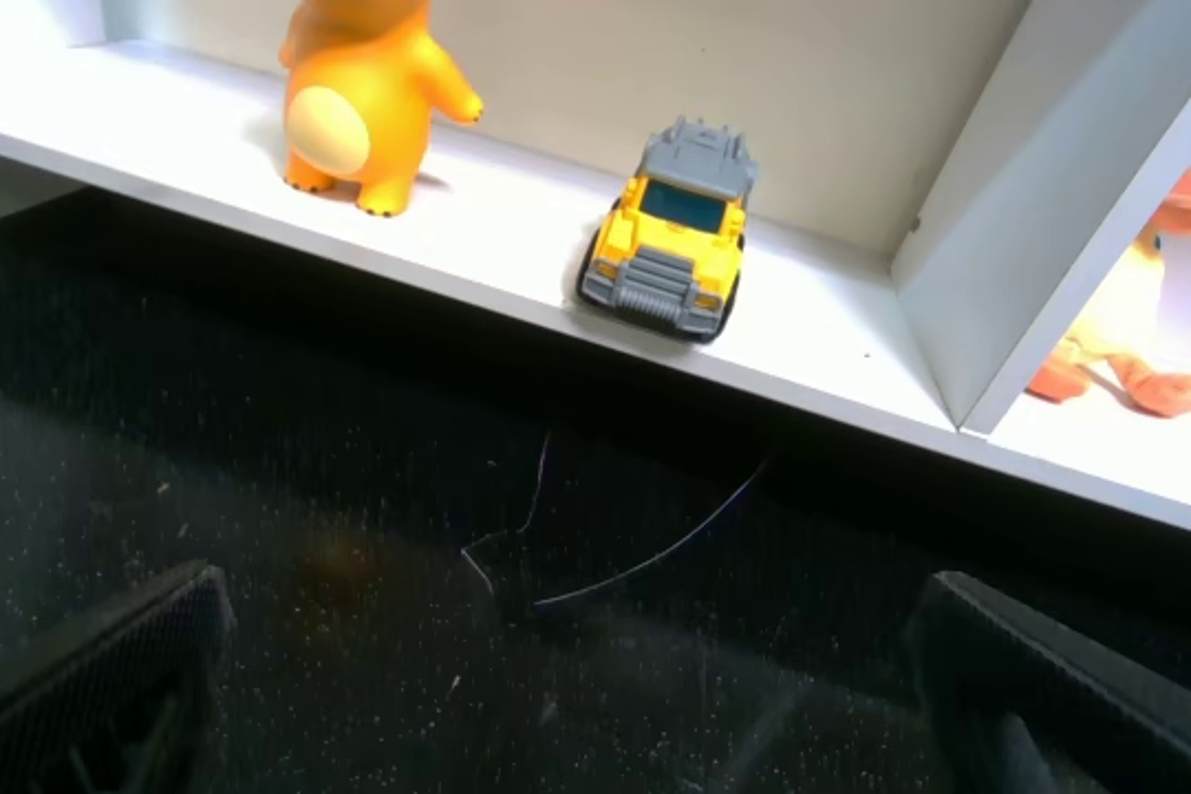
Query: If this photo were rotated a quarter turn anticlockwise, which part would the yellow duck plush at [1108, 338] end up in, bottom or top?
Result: Top.
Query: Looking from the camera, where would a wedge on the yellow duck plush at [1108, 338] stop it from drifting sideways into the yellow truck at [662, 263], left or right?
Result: Left.
